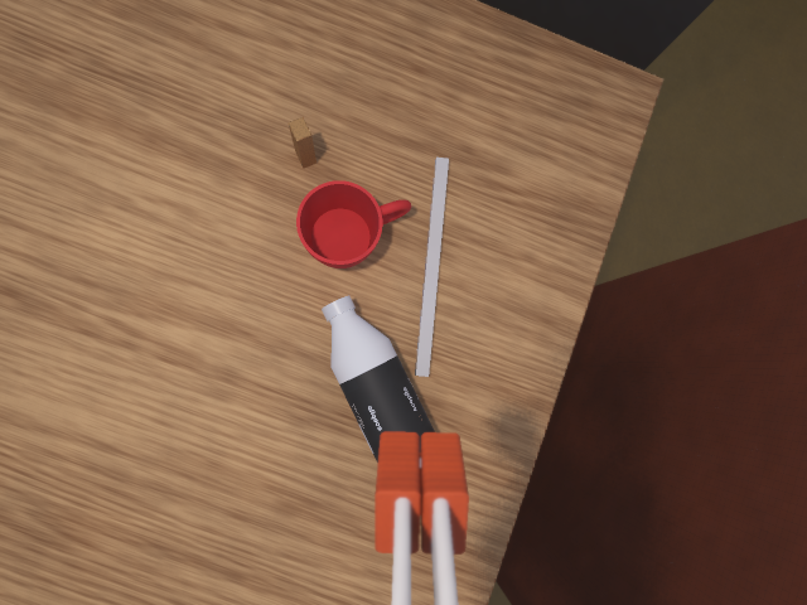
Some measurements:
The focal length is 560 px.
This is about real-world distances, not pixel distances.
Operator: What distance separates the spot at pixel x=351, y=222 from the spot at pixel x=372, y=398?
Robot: 185mm
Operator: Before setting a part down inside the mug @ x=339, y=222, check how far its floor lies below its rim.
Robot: 60mm
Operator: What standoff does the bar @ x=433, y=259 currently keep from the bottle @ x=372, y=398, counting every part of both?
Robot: 14mm
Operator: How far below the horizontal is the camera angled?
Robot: 82 deg
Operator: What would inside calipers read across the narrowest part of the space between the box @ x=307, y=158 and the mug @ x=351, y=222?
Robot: 42mm
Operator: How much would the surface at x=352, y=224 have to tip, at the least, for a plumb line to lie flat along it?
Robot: 90 deg
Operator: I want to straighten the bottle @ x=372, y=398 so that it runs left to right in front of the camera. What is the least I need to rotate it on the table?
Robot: 63 deg
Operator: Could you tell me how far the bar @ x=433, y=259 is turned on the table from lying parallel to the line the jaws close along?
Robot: 85 deg
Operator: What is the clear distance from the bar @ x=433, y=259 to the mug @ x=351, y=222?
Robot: 29mm
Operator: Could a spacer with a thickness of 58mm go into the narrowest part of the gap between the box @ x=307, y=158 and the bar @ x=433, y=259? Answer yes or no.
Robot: yes
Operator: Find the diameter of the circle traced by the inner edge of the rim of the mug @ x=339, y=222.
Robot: 72mm
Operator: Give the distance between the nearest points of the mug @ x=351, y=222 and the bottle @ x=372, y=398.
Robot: 27mm
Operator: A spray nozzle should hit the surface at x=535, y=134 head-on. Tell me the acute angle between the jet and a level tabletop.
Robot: 90 deg
